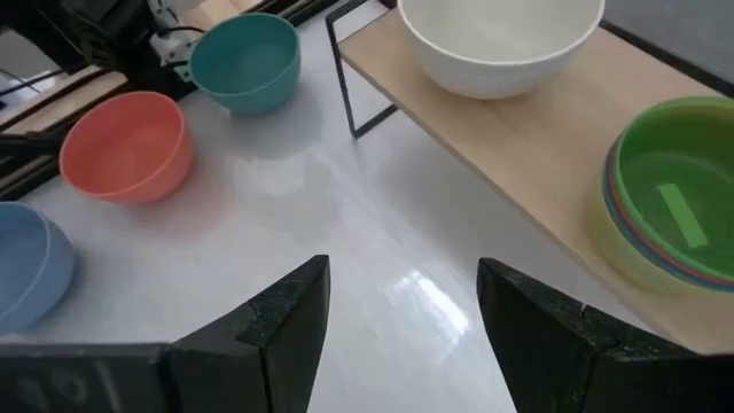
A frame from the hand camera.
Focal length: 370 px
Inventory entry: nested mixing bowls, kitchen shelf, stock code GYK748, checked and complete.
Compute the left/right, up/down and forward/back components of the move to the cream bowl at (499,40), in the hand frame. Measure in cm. right 11.3 centimetres; up 8.2 centimetres; forward 28.8 centimetres
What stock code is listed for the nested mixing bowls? The stock code listed is GYK748.
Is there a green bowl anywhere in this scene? Yes, a green bowl is on the right side of the scene.
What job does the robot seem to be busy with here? Probably sorting or stacking bowls
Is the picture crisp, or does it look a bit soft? The picture looks a bit soft, with fine details slightly blurred.
